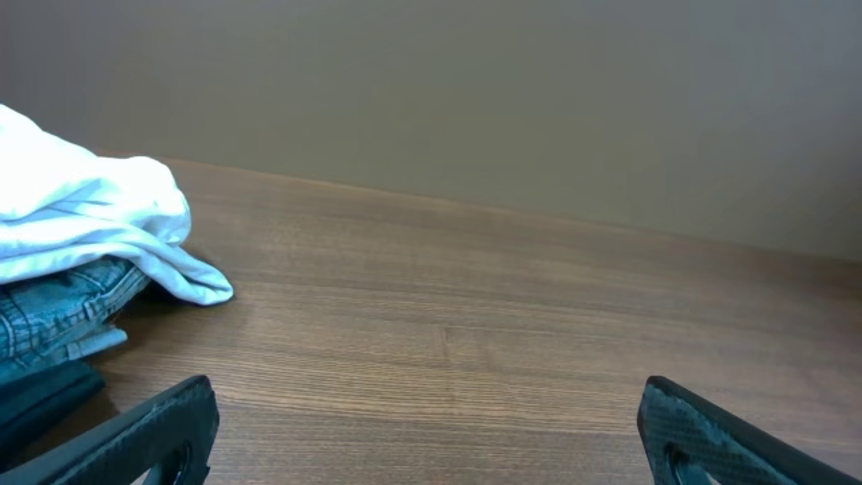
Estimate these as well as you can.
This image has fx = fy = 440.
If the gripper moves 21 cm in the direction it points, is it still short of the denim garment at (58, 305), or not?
No
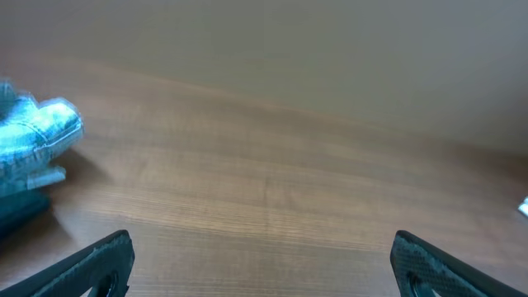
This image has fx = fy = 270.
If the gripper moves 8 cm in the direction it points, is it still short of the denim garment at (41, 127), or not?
Yes
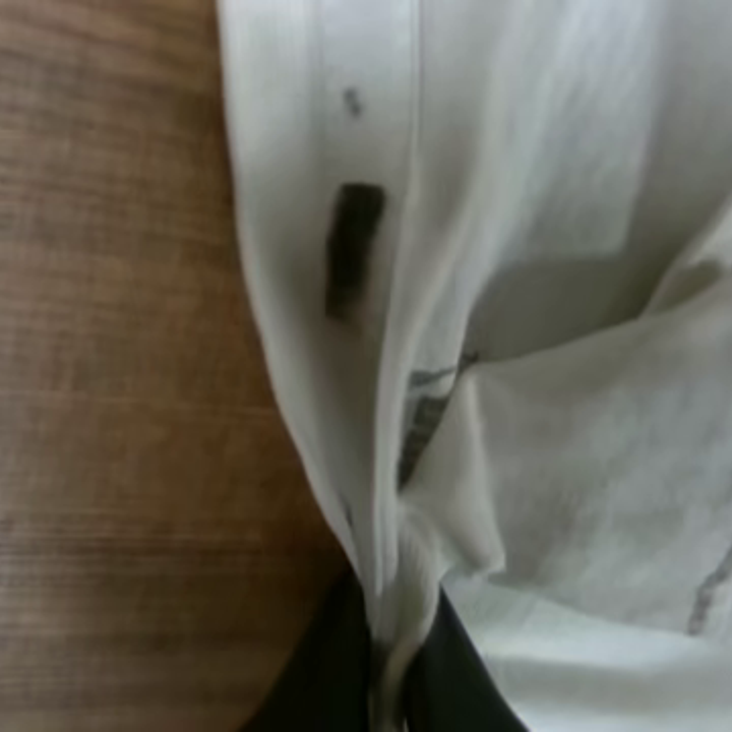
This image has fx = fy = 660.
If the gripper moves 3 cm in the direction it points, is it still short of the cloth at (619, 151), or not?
No
